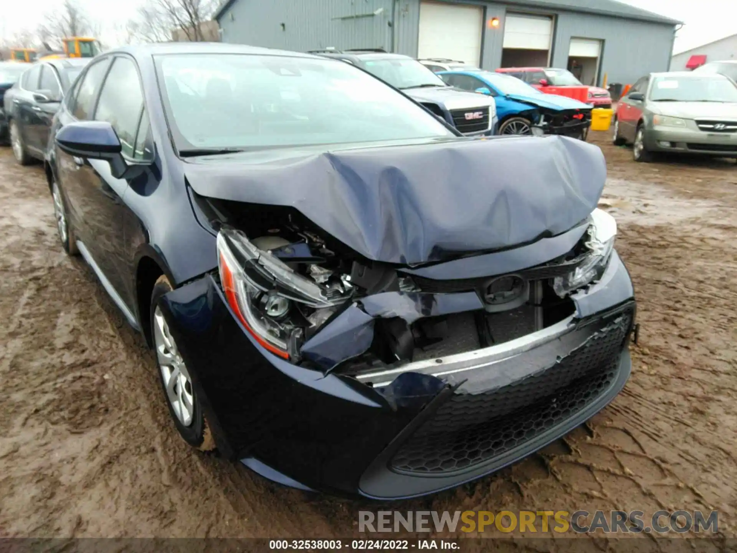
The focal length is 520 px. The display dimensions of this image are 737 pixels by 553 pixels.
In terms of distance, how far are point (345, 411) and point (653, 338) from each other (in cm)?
234

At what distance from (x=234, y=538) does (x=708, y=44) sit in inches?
2233

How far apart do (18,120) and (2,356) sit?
20.0 ft

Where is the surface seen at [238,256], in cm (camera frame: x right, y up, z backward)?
(-41, 6, -163)

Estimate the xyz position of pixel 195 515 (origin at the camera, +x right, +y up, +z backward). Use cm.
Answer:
(-62, -86, -187)

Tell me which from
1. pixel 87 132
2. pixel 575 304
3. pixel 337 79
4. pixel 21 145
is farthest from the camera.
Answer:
pixel 21 145

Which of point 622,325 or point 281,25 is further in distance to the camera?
point 281,25

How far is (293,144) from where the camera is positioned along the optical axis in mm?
2480

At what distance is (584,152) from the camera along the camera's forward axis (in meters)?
2.24

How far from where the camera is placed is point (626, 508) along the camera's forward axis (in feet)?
6.23

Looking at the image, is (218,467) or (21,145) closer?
(218,467)

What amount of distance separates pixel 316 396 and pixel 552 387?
2.65ft

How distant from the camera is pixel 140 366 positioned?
9.06 feet

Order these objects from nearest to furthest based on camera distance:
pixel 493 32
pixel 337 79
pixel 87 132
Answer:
1. pixel 87 132
2. pixel 337 79
3. pixel 493 32

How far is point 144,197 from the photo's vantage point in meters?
2.17

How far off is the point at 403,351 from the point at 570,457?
1.03 meters

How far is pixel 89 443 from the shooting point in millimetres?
2213

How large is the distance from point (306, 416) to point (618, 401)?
1690mm

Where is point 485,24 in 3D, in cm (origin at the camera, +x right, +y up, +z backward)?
(475, 1019, -2098)

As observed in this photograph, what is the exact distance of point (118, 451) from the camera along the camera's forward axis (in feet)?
7.12

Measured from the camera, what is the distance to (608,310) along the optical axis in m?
1.91

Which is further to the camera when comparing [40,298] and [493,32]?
[493,32]

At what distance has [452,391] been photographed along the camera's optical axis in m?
1.51
